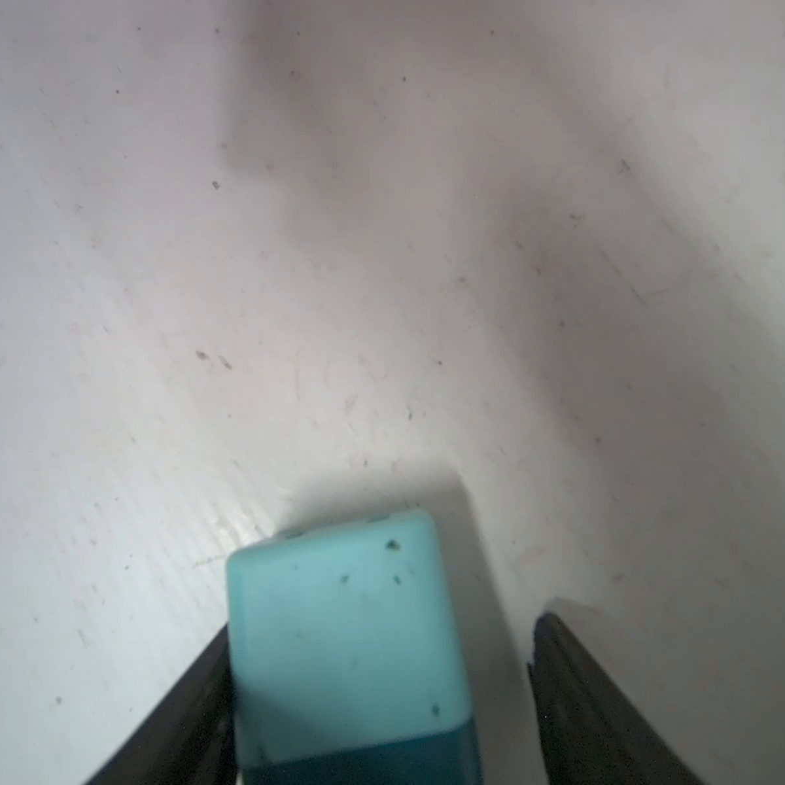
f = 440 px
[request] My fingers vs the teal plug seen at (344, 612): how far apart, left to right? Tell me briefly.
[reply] Just about 0.3 inches to the left.
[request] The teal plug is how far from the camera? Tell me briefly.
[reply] Close to 2.9 inches.
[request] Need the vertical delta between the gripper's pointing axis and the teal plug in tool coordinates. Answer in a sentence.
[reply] Offset is 0.9 inches up.
